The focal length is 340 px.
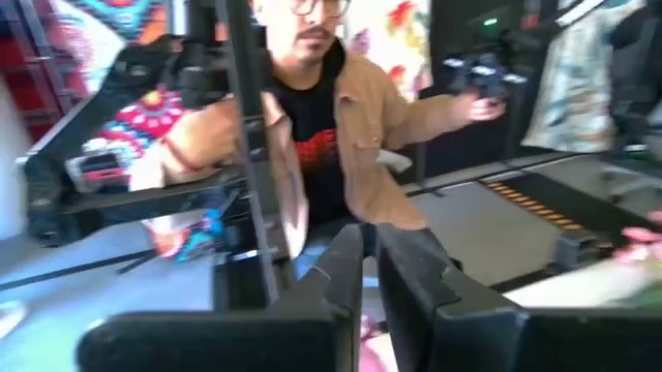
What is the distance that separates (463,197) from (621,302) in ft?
6.429

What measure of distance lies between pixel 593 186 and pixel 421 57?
154.7 cm

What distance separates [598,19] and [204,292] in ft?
9.950

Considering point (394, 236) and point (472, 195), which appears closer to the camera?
point (394, 236)

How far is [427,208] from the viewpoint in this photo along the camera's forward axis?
2.213 meters

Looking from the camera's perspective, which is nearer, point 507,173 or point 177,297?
point 177,297

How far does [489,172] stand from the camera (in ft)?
8.648

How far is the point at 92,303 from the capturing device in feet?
5.137

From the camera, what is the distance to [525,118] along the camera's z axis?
2.642 m

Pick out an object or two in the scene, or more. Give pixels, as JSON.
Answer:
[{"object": "person", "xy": [341, 115]}]

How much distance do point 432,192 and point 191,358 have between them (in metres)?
2.484

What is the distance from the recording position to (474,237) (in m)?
1.897

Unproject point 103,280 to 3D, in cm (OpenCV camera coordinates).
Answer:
(-117.3, 49.3, 171.7)

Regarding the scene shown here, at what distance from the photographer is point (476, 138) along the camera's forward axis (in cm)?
259.8

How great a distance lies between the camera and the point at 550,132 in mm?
2687

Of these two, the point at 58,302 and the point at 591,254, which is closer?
the point at 591,254

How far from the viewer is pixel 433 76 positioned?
205.2cm

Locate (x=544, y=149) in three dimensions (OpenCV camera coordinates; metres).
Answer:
(1.816, -0.307, 2.809)
